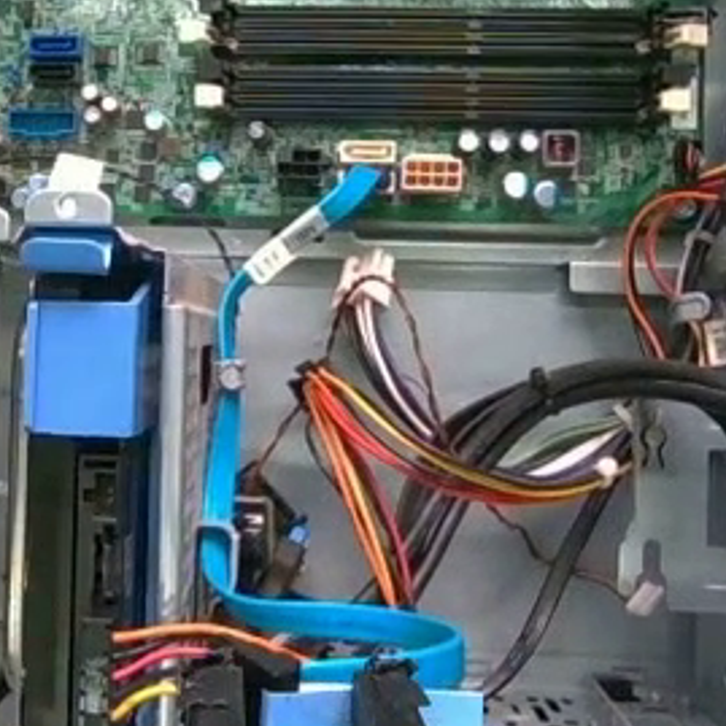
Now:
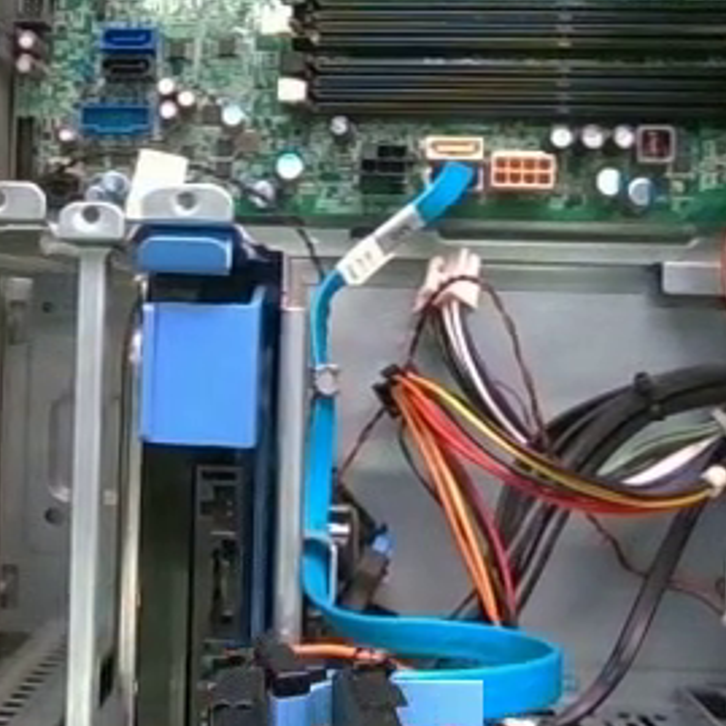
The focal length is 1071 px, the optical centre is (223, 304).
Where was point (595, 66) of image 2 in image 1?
[503, 72]
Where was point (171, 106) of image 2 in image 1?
[95, 111]
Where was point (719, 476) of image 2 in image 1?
[609, 467]
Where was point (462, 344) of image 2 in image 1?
[373, 341]
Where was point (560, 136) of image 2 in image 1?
[467, 140]
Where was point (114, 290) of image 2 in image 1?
[5, 288]
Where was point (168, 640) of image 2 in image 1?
[54, 622]
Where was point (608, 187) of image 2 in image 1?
[515, 190]
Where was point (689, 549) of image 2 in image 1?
[593, 538]
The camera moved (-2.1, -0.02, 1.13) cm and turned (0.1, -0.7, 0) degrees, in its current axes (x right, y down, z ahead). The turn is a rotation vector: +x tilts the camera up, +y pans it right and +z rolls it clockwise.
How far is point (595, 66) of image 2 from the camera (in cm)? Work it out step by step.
In image 1: (503, 72)
Lens distortion: small
Corrected for the turn = (503, 72) rotated by (-0.1, 0.7, 0) degrees = (517, 73)
Disparity in x = 517 − 595 = -78 px
Pixels from centre = 517 − 223 = 294 px
Depth = (focal length × move right − pixels from centre × move ahead) / disparity = (1071 × (-2.1) − 294 × 1.13) / (-78) = (-2249.1 − 332.22) / (-78) = -2581.32 / (-78) = 33.1 cm
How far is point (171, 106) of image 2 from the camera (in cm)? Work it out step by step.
In image 1: (95, 111)
Lens distortion: small
Corrected for the turn = (95, 111) rotated by (-0.1, 0.7, 0) degrees = (108, 113)
Disparity in x = 108 − 171 = -63 px
Pixels from centre = 108 − 223 = -115 px
Depth = (focal length × move right − pixels from centre × move ahead) / disparity = (1071 × (-2.1) − (-115) × 1.13) / (-63) = (-2249.1 − (-129.95)) / (-63) = -2119.15 / (-63) = 33.6 cm
